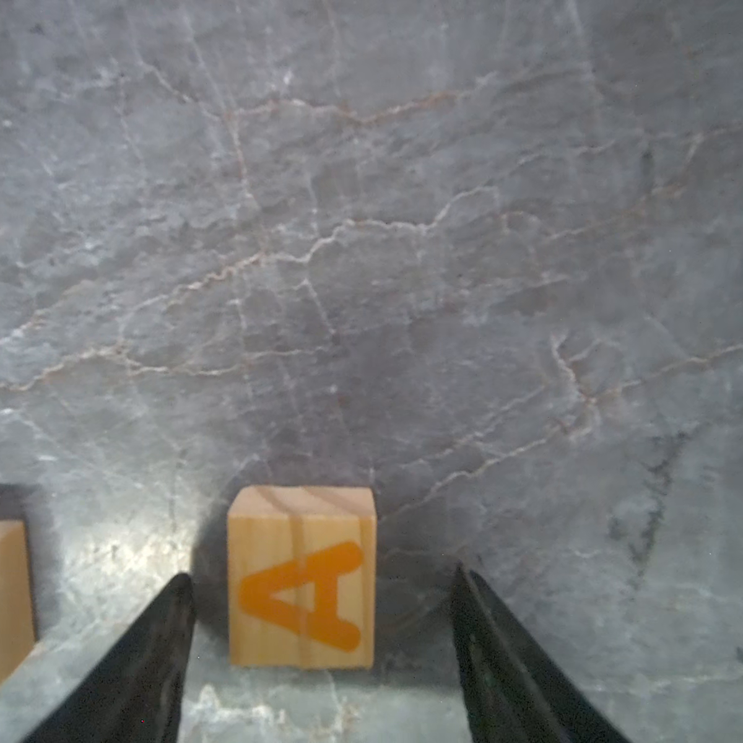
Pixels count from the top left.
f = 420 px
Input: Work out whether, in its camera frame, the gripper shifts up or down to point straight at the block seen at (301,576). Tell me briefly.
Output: Move up in the image.
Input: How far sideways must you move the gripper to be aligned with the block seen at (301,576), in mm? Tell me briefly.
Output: For the block seen at (301,576): 4 millimetres to the left.
